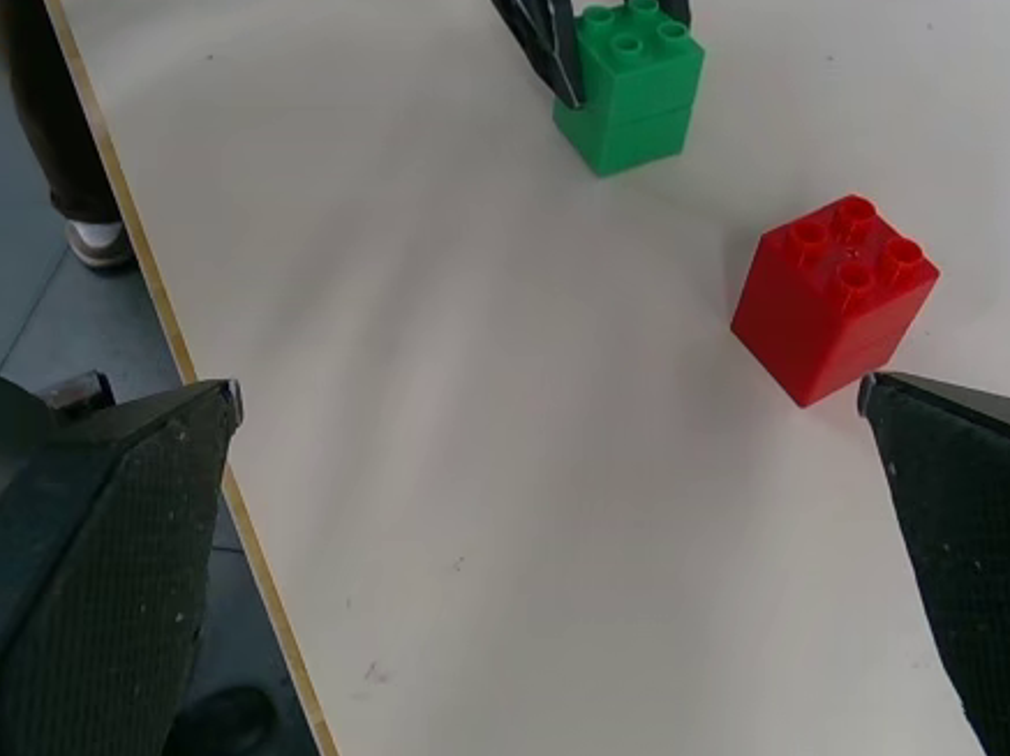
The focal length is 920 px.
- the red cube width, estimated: 46 millimeters
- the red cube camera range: 205 millimeters
